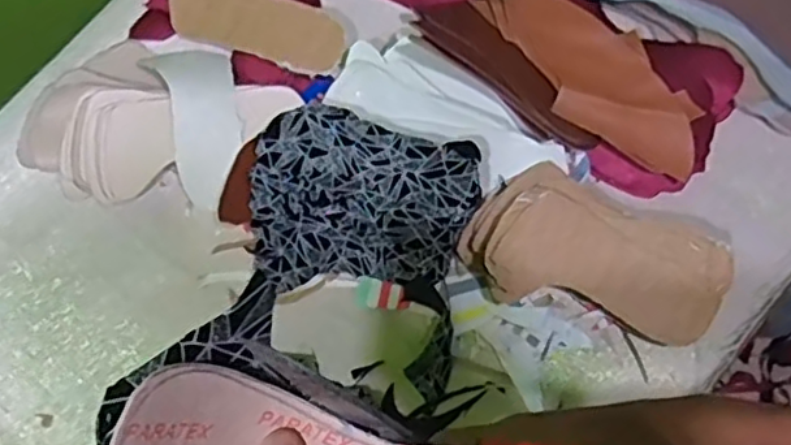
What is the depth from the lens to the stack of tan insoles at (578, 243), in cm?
59.3
